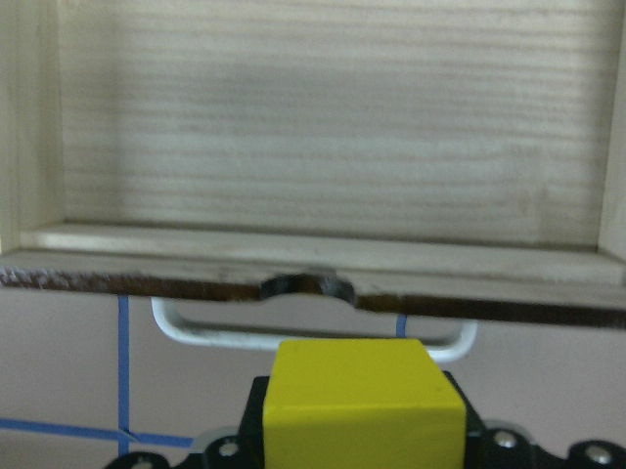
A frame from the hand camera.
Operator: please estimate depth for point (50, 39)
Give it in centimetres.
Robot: Approx. 24.9 centimetres.
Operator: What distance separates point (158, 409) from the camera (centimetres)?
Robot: Approx. 40.3 centimetres.
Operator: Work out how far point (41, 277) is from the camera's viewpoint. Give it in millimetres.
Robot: Approx. 202 millimetres.
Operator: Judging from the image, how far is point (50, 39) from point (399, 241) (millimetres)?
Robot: Approx. 223 millimetres.
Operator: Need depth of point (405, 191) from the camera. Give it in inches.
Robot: Approx. 9.8 inches.
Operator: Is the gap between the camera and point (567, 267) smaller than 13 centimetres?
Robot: No.
